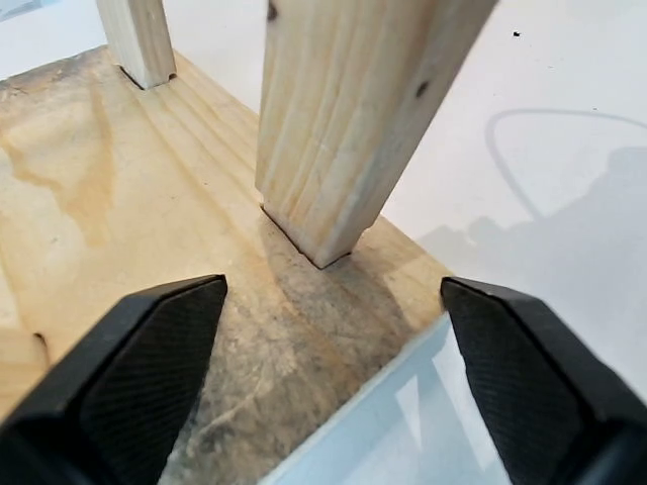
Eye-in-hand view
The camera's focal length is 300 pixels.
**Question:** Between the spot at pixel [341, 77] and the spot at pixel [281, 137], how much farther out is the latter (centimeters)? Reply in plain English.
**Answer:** From the viewpoint, the spot at pixel [281, 137] is farther than the spot at pixel [341, 77] by approximately 2 centimeters.

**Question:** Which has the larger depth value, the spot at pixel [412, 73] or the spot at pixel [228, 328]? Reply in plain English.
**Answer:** Looking at the spot at pixel [412, 73] and the spot at pixel [228, 328], the one further back is the spot at pixel [228, 328].

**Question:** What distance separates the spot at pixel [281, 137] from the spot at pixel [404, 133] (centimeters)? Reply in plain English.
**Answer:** The 3D distance between the spot at pixel [281, 137] and the spot at pixel [404, 133] comes to 4 centimeters.

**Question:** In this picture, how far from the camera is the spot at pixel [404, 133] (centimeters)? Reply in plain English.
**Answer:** The spot at pixel [404, 133] appears at a camera distance of 7 centimeters.

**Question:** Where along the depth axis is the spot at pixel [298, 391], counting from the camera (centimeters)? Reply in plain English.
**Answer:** The z-distance from the camera to the spot at pixel [298, 391] is 8 centimeters.

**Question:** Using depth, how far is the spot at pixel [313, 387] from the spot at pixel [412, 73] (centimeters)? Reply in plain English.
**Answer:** distance from the spot at pixel [313, 387] to the spot at pixel [412, 73] is roughly 8 centimeters

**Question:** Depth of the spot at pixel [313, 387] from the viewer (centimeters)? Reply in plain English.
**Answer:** The spot at pixel [313, 387] lies at roughly 8 centimeters from the camera.

